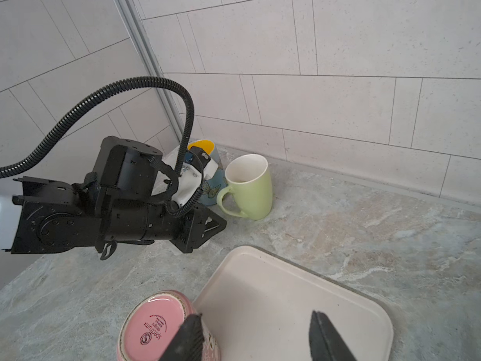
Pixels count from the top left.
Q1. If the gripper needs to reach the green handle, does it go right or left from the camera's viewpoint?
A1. left

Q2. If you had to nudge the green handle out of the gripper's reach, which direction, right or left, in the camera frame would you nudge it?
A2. left

